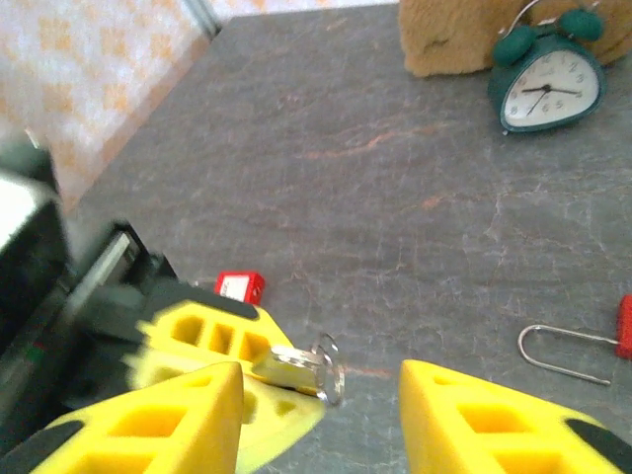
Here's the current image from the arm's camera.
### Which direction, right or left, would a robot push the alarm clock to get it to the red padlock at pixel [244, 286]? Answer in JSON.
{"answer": "left"}

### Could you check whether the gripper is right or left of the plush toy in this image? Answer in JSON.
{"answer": "left"}

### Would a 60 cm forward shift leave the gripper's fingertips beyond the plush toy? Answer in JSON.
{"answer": true}

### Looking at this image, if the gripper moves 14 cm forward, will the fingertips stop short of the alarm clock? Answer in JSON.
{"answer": true}

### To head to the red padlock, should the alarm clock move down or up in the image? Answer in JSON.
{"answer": "down"}

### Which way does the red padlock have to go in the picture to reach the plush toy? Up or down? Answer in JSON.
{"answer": "up"}

